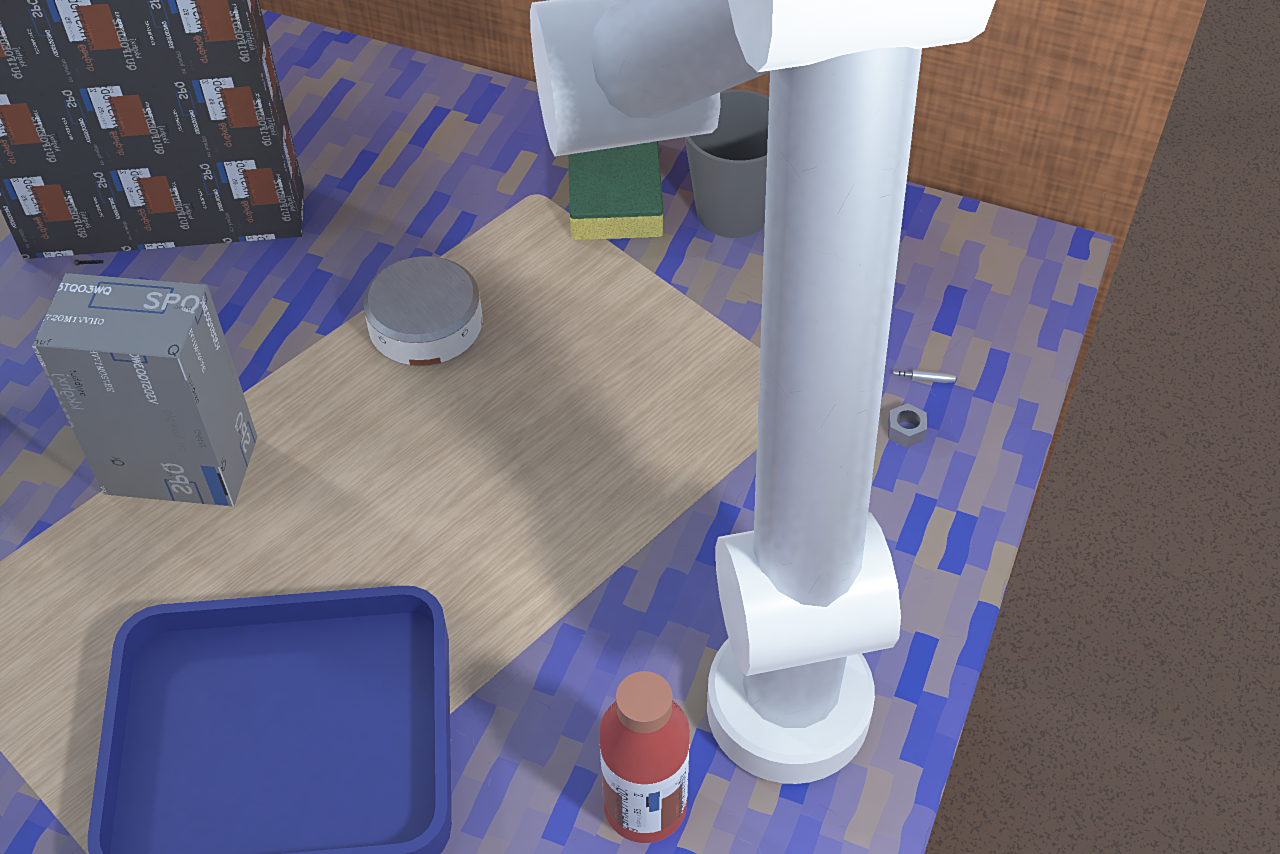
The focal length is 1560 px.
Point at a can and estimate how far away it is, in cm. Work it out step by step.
Pixel: (423, 311)
Endpoints: (367, 322), (479, 300)
Apparent size = sqrt((479 - 367)**2 + (322 - 300)**2) = 114 px
Actual size ~ 8.2 cm
Distance = focal length * actual size / apparent size = 1560 * 8.2 / 114 = 112.2 cm
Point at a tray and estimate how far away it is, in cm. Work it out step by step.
Pixel: (278, 727)
Endpoints: (103, 719), (449, 719)
Apparent size = 449 - 103 = 346 px
Actual size ~ 21.0 cm
Distance = focal length * actual size / apparent size = 1560 * 21.0 / 346 = 94.7 cm
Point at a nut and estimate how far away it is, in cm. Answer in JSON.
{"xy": [910, 417], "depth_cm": 110.9}
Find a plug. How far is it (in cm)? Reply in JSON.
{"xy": [927, 376], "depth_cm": 113.1}
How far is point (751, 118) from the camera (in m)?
1.209
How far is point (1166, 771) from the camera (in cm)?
182.3
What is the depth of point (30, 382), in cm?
114.1
